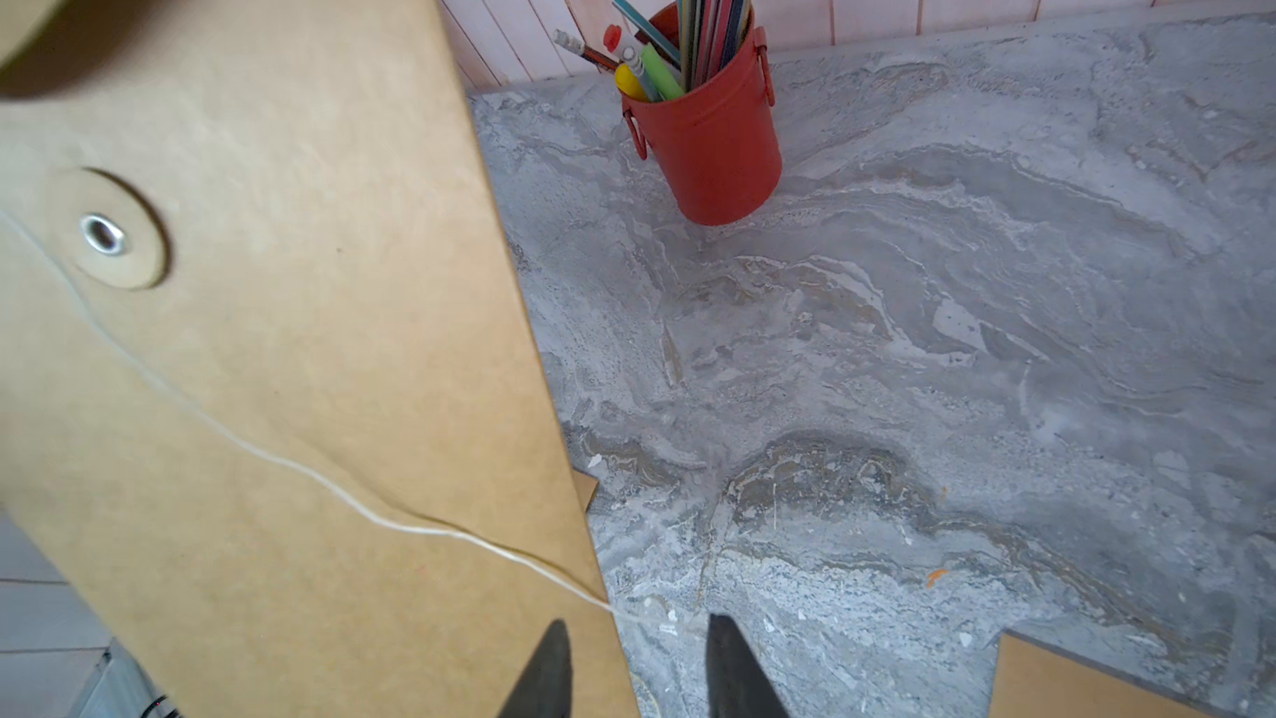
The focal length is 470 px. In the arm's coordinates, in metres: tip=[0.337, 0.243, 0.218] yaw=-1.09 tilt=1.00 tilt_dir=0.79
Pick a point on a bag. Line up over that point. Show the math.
Bag: pixel (290, 402)
Where the gripper would land: (803, 637)
Error right in the picture ≈ -0.078 m
Error up in the picture ≈ 0.049 m
Picture right, in the arm's axes = (cos(yaw), sin(yaw)) = (cos(-1.09), sin(-1.09)) = (0.462, -0.887)
Picture up, in the arm's axes = (-sin(yaw), cos(yaw)) = (0.887, 0.462)
Move = error right * picture right + error up * picture up = -0.078 * (0.462, -0.887) + 0.049 * (0.887, 0.462) = (0.007, 0.092) m
Target = tip + move = (0.337, 0.243) + (0.007, 0.092) = (0.344, 0.335) m
Distance to move = sqrt(0.007^2 + 0.092^2) = 0.092 m
Lined up already (within 0.02 m)? 0.092 >= 0.02, so no
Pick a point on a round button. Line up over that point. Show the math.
Round button: pixel (109, 236)
Where the gripper would land: (803, 637)
Error right in the picture ≈ -0.094 m
Error up in the picture ≈ 0.073 m
Picture right, in the arm's axes = (cos(yaw), sin(yaw)) = (cos(-1.09), sin(-1.09)) = (0.462, -0.887)
Picture up, in the arm's axes = (-sin(yaw), cos(yaw)) = (0.887, 0.462)
Move = error right * picture right + error up * picture up = -0.094 * (0.462, -0.887) + 0.073 * (0.887, 0.462) = (0.021, 0.117) m
Target = tip + move = (0.337, 0.243) + (0.021, 0.117) = (0.358, 0.360) m
Distance to move = sqrt(0.021^2 + 0.117^2) = 0.119 m
Lined up already (within 0.02 m)? 0.119 >= 0.02, so no
